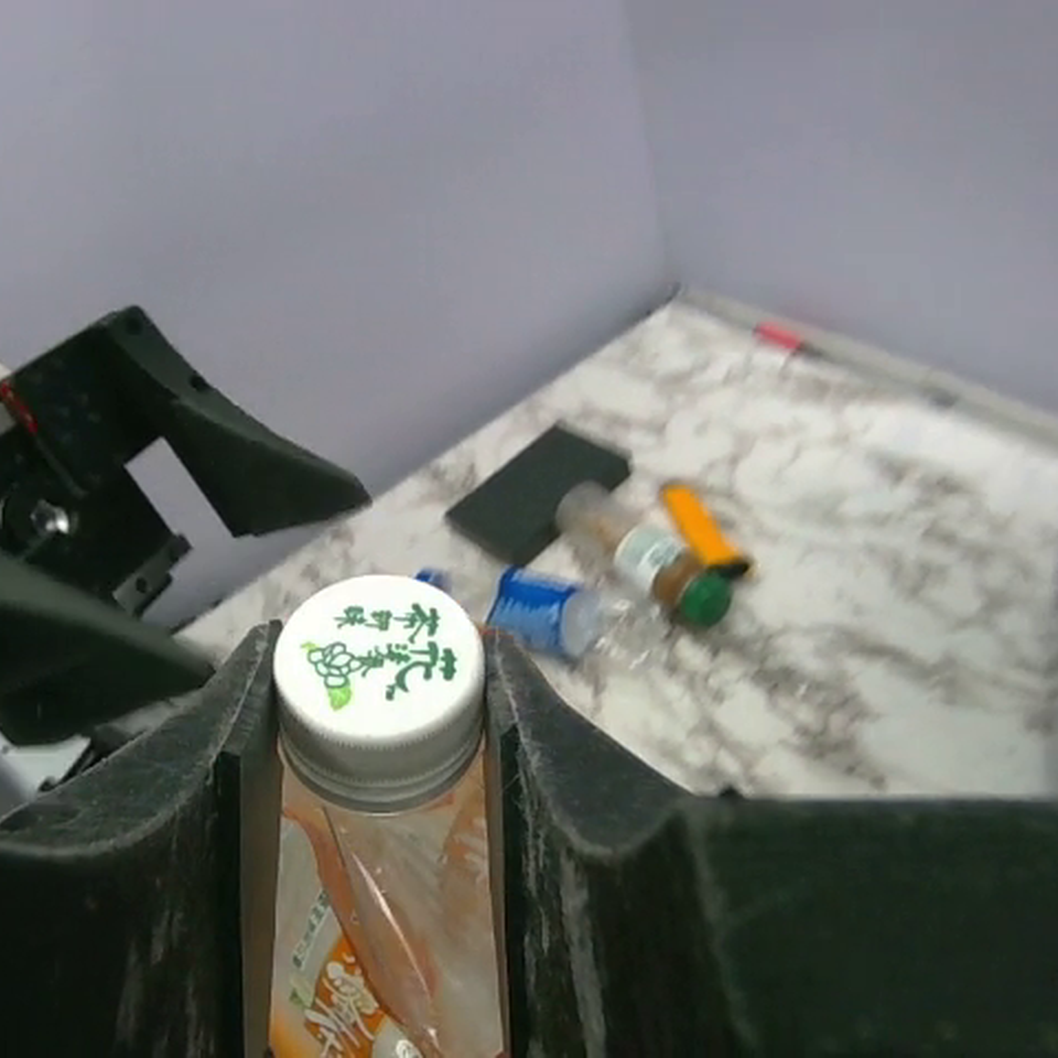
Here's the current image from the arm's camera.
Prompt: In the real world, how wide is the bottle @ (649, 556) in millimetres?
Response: From the image, the width of the bottle @ (649, 556) is estimated at 53 millimetres.

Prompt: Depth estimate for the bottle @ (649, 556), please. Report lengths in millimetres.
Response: From where the picture was taken, the bottle @ (649, 556) is about 689 millimetres away.

